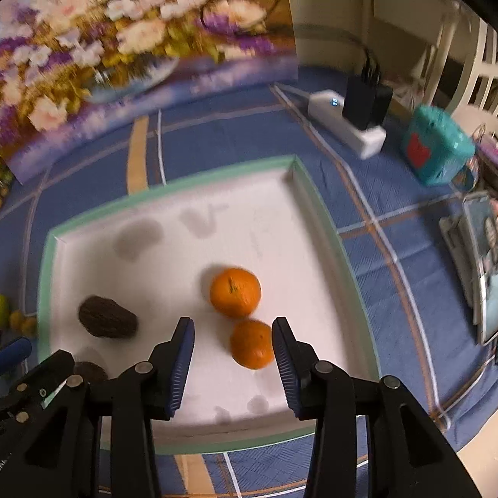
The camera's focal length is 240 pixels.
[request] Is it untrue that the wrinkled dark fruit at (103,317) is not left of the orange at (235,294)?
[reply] yes
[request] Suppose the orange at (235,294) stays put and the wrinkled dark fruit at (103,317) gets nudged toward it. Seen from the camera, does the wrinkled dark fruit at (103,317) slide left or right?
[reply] right
